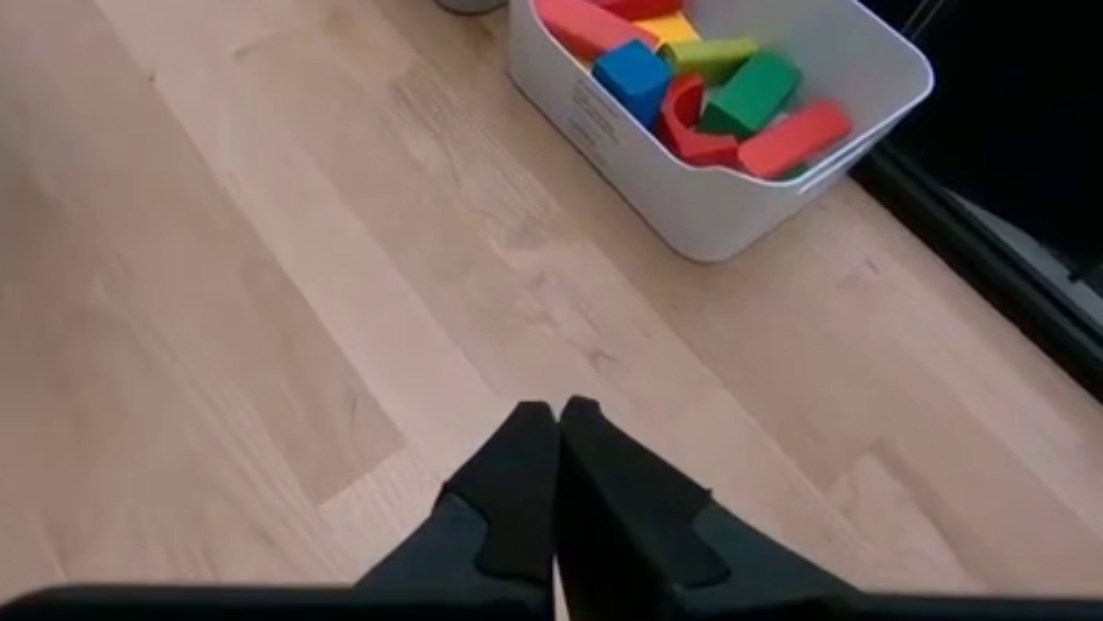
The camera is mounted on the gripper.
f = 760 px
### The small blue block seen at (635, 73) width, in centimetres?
about 3.5 cm

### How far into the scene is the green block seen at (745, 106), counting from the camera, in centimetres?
about 41.1 cm

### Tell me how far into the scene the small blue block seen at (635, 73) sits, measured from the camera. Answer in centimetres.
about 37.2 cm

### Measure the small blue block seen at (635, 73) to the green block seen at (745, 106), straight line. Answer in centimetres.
about 7.8 cm

